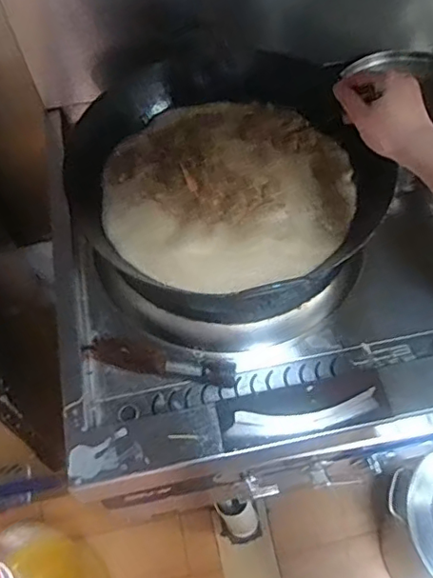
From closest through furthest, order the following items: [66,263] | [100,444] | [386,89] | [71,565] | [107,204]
[386,89]
[100,444]
[107,204]
[66,263]
[71,565]

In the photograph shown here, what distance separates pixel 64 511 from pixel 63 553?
38.8 centimetres

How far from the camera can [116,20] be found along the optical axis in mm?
1388

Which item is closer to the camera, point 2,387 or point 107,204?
point 107,204

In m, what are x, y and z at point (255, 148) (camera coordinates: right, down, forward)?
(0.064, -0.229, 0.926)

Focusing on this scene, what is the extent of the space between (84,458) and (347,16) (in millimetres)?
1081

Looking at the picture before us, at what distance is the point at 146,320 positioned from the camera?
0.934m

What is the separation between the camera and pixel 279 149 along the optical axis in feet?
3.036

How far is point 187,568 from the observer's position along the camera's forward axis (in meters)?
1.451

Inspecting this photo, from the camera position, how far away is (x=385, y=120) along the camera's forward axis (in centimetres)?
55.6

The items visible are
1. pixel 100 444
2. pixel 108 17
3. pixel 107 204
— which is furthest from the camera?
pixel 108 17

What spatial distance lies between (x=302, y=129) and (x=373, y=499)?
41.34 inches

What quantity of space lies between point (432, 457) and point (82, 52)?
1213mm

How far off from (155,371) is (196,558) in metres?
0.825

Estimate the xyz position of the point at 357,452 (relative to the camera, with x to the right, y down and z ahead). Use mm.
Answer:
(254, 296, 999)

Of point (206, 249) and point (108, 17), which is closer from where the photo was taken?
point (206, 249)

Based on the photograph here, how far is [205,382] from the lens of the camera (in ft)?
2.854

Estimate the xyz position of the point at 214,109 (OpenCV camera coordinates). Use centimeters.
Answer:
(-0.3, -30.3, 97.2)

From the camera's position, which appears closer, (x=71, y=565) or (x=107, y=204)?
(x=107, y=204)

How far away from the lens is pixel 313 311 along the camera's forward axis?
0.906 metres

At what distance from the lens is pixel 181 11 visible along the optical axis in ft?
4.621

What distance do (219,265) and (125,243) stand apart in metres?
0.139

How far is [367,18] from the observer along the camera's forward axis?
1.229 metres
